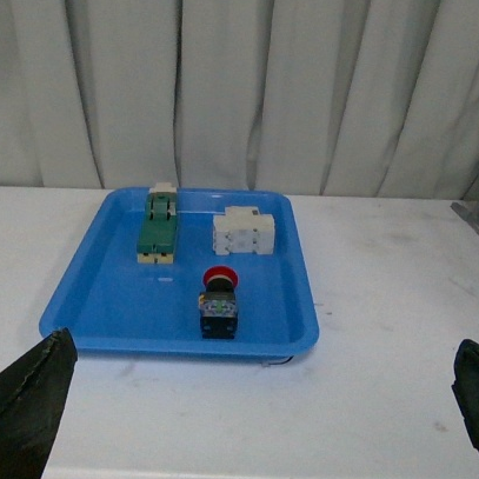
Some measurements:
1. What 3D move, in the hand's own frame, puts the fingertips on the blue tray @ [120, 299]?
111 mm to the left, 251 mm down, 338 mm forward
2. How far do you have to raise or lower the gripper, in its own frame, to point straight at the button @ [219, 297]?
218 mm down
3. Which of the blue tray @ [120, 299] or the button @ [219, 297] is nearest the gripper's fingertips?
button
